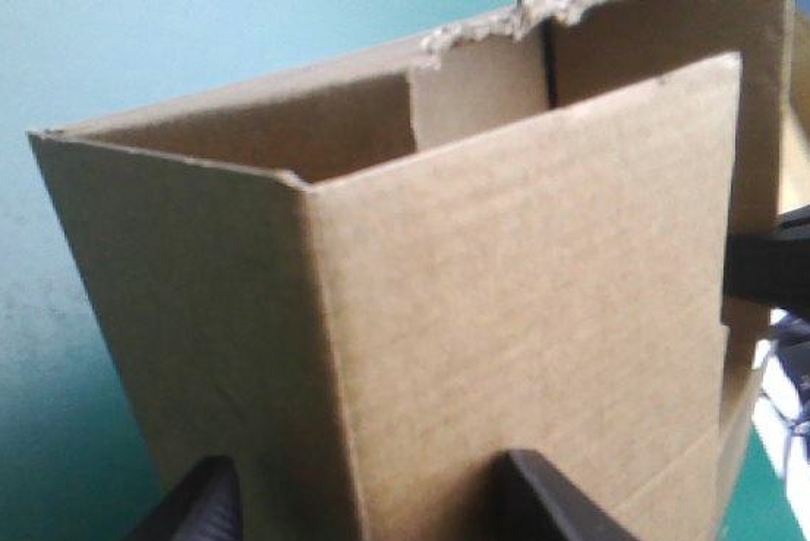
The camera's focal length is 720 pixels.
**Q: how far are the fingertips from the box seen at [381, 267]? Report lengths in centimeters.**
4.6 cm

